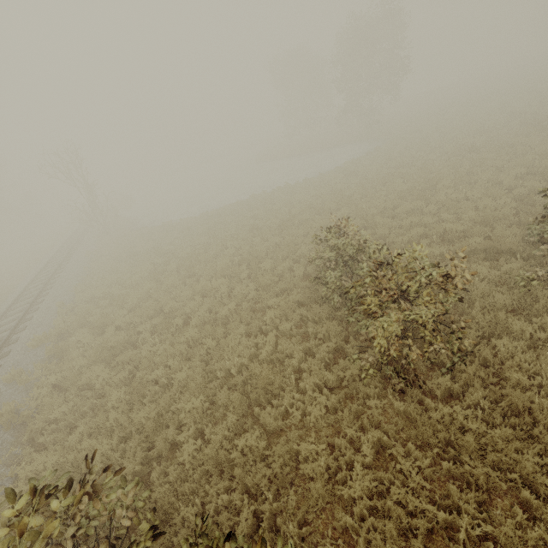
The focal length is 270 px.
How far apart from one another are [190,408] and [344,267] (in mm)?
5408

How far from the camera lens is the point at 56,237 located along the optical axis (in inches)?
1318

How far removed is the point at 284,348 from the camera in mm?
7266

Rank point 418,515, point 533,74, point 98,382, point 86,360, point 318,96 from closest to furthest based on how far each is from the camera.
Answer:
point 418,515 < point 98,382 < point 86,360 < point 533,74 < point 318,96

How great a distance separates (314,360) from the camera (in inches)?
263

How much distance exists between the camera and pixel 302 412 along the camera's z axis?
585 cm

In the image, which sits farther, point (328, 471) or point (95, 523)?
point (328, 471)

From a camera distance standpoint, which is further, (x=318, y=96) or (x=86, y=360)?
(x=318, y=96)

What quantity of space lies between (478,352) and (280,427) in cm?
415

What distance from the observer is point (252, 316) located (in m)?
9.17

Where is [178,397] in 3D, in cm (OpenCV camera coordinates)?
(-248, 322, 713)

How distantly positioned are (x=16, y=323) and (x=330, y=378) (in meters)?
15.0

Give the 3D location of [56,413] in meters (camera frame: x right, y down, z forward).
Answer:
(-5.87, 3.79, 7.41)

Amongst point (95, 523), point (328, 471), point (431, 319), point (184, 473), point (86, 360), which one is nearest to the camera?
point (95, 523)

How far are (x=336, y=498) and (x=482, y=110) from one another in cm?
3246

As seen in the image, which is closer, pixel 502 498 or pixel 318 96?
pixel 502 498

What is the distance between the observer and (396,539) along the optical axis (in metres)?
3.76

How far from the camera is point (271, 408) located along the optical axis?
6.27 meters

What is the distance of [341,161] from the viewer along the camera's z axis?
85.6 ft

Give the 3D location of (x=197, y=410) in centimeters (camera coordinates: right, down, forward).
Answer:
(-177, 316, 633)

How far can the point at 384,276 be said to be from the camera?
5.54m
